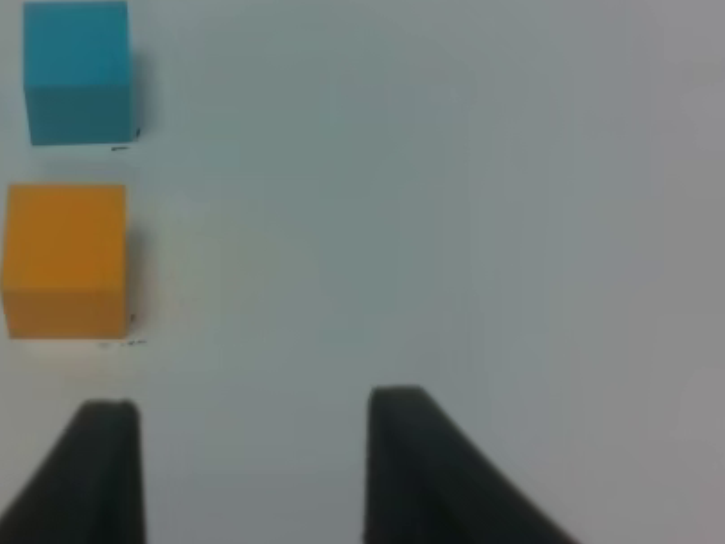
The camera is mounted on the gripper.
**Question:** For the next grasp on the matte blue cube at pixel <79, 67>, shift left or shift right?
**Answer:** left

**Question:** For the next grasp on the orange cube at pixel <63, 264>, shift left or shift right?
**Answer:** left

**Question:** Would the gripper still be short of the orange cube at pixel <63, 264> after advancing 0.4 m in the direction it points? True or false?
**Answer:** False

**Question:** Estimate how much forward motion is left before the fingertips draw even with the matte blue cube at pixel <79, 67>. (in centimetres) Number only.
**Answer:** 29.4

